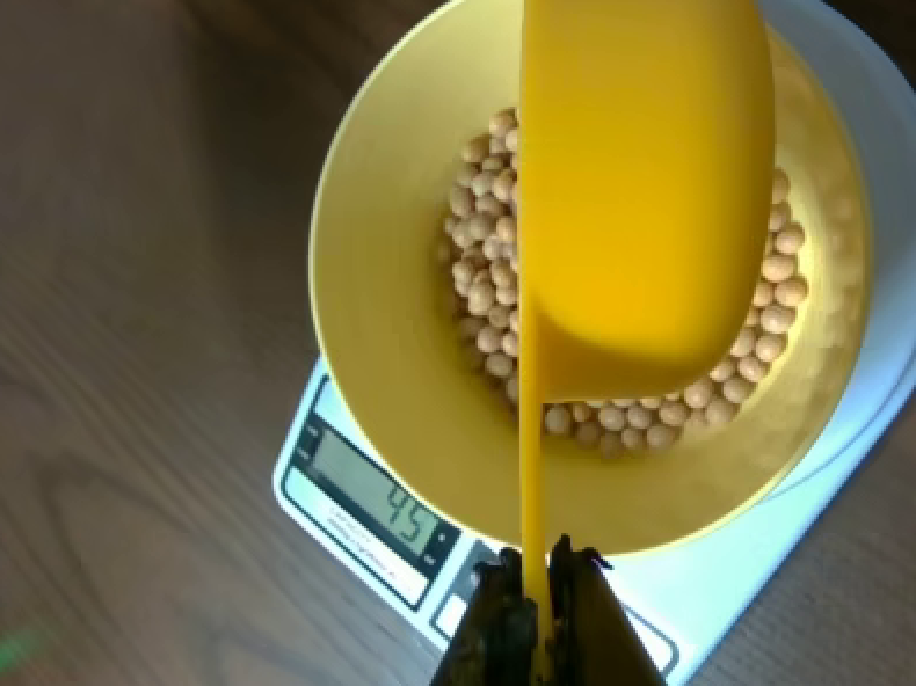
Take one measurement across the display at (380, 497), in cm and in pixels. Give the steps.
True span: about 5.1 cm
Edge pixels: (317, 444), (427, 537)
Span in the image = sqrt((427 - 317)^2 + (537 - 444)^2) = 144 px
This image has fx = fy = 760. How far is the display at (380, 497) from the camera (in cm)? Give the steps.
Distance = focal length * true span / span in the image = 760 * 5.1 / 144 = 26.9 cm
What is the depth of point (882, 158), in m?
0.165
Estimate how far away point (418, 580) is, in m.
0.251
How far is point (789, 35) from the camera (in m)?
0.171
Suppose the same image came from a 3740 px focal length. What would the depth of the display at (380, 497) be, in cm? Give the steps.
Distance = focal length * true span / span in the image = 3740 * 5.1 / 144 = 132.5 cm
